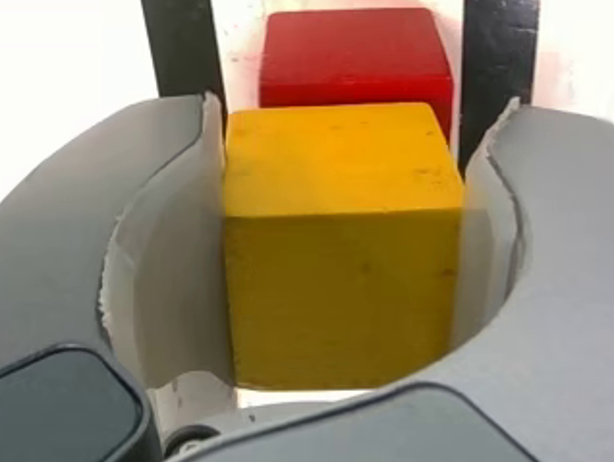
**Tell me if the yellow solid-coloured cube at (342,263) is beyond 0.27 meters from the camera. Return a boolean.**
False

**Tell me if the spot at (269,232) is beyond 0.2 meters from the camera. Return a boolean.**
False

**Tell me if the spot at (209,66) is beyond 0.1 meters from the camera. Return a boolean.**
True

**Tell me if the spot at (8,82) is beyond 0.08 meters from the camera. Return a boolean.**
True

**Tell me if the spot at (257,229) is beyond 0.05 meters from the camera. Return a boolean.**
True

**Tell me if the spot at (302,70) is beyond 0.11 meters from the camera. Return a boolean.**
True

**What distance is the spot at (223,89) from the camera at?**
0.199 meters.

